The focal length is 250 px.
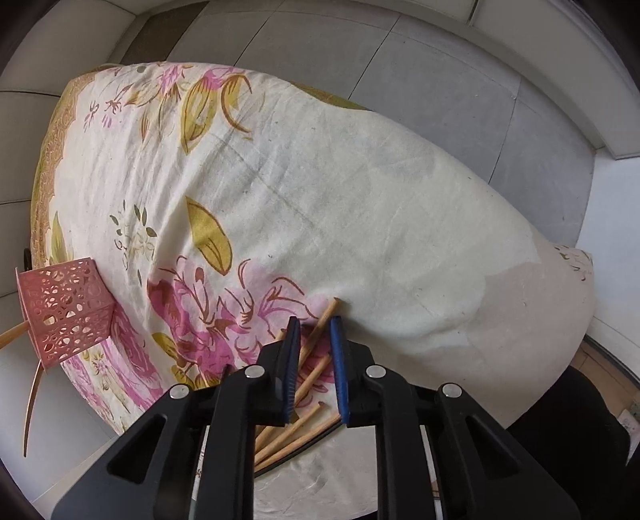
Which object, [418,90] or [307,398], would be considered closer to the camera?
[307,398]

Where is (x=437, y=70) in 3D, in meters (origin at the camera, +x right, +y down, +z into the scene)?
(0.235, -0.376, 0.321)

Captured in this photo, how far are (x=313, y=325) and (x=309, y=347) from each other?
0.56 inches

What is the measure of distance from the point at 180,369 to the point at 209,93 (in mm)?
202

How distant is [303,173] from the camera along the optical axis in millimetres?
112

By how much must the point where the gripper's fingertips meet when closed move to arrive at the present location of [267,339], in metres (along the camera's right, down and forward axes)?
(-0.029, 0.007, 0.007)

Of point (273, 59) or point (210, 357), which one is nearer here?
point (210, 357)

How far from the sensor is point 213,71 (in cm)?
11.4

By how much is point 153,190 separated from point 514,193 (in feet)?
1.741

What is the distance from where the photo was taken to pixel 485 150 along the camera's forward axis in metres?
0.336

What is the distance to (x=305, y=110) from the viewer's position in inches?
4.17

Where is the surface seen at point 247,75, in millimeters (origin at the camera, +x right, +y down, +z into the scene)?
(-41, -113, 111)

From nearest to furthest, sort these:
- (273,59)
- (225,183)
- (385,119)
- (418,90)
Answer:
(385,119) → (225,183) → (418,90) → (273,59)

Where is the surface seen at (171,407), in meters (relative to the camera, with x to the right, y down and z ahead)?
(-0.044, 0.044, 0.057)

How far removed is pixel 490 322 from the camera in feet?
0.327

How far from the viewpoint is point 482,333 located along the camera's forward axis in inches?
4.02

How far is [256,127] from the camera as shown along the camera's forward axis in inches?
4.46

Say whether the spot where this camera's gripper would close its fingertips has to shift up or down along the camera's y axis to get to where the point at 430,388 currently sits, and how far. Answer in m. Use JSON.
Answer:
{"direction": "down", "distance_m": 0.034}

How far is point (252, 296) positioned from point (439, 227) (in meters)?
0.102

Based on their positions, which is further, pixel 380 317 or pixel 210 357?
pixel 210 357

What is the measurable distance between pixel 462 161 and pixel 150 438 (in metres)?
0.494

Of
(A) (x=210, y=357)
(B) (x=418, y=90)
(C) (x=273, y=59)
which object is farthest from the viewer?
(C) (x=273, y=59)

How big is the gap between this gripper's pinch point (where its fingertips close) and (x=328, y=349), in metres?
0.011

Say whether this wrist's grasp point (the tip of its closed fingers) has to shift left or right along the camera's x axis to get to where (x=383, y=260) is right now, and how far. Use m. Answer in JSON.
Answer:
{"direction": "right", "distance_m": 0.030}

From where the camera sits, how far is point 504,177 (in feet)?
1.101

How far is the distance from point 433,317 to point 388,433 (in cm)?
7.1

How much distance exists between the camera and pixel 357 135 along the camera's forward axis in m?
0.102
